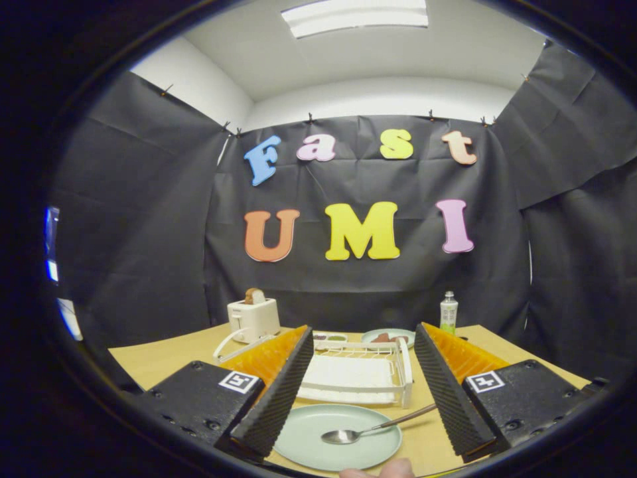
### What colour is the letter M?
Bright yellow

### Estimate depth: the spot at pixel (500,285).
From where the picture was taken, the spot at pixel (500,285) is about 727mm away.

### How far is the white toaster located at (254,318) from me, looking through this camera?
The white toaster located at (254,318) has a depth from the camera of 649mm.

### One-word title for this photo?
Tabletop

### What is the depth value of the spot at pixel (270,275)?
From where the picture was taken, the spot at pixel (270,275) is about 1041mm away.

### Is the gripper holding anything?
No, its jaws are open and don't appear to be holding anything.

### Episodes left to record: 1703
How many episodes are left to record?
There are 1703 episodes left to record.

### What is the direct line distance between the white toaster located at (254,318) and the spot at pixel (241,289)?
In the real scene, the white toaster located at (254,318) and the spot at pixel (241,289) are separated by 438mm, point to point.

